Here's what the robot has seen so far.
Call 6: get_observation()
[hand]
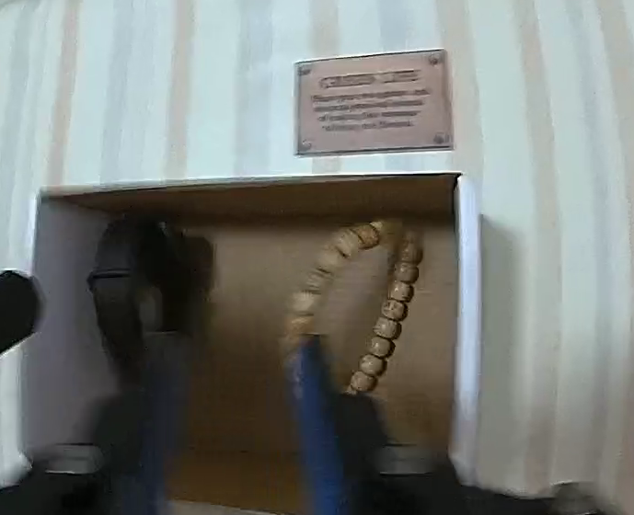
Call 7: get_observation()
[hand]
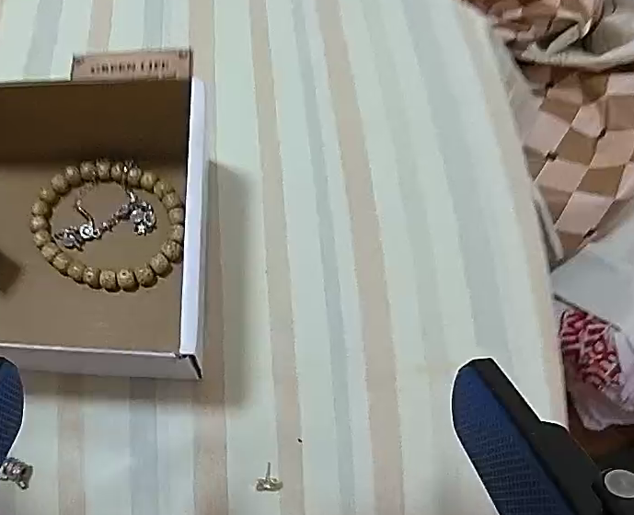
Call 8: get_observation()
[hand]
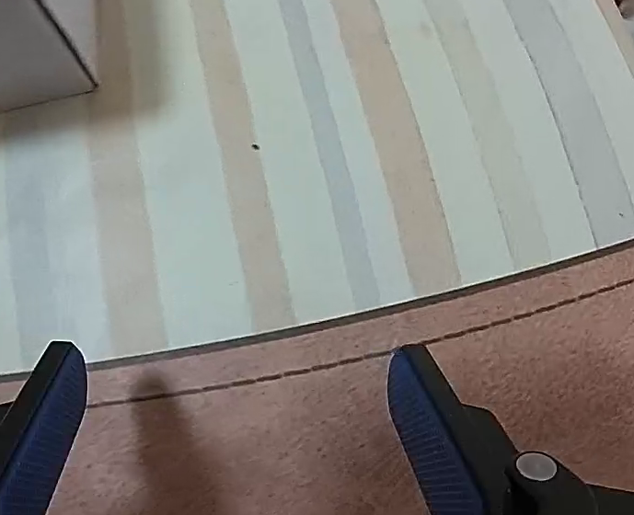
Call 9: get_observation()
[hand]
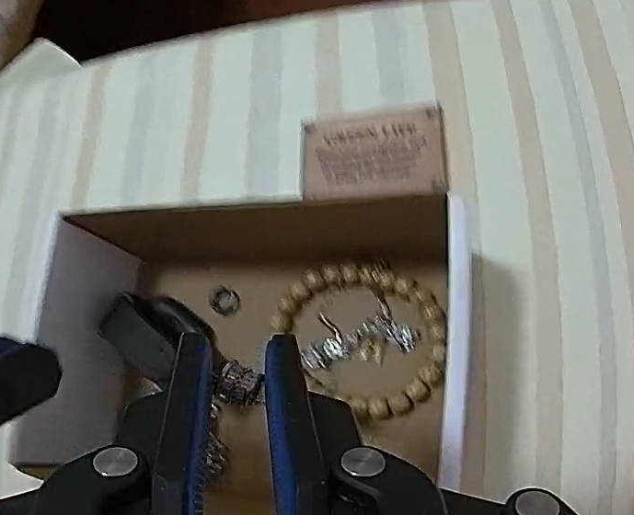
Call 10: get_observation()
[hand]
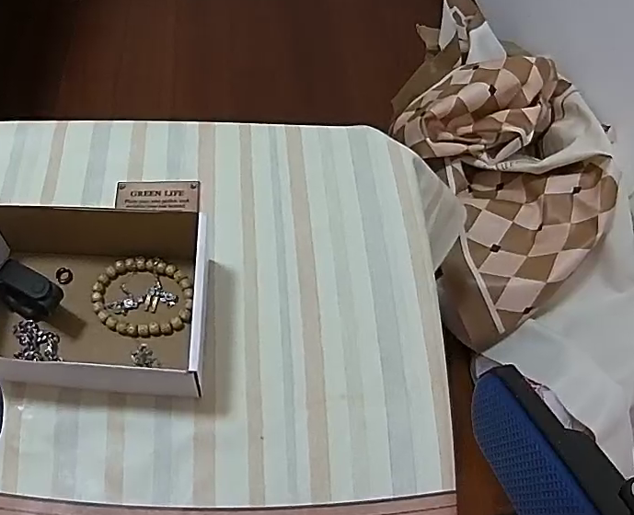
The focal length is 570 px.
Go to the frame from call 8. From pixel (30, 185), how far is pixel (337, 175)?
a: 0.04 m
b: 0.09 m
b
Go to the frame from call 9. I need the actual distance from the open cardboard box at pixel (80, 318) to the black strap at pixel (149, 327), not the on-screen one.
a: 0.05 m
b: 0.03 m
a
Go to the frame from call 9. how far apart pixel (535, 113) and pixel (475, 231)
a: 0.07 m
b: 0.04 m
a
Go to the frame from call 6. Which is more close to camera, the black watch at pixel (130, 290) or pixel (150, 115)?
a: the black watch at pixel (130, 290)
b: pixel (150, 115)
a
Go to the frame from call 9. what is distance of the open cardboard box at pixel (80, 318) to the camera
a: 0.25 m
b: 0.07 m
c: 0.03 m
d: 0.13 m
a
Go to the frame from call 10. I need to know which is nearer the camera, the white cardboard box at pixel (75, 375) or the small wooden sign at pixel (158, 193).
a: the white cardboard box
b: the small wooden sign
a
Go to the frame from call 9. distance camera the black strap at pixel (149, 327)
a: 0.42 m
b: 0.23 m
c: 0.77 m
b
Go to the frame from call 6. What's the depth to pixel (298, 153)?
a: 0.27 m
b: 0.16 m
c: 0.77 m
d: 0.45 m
a
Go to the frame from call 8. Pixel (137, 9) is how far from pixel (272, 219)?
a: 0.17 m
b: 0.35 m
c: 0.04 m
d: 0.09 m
d
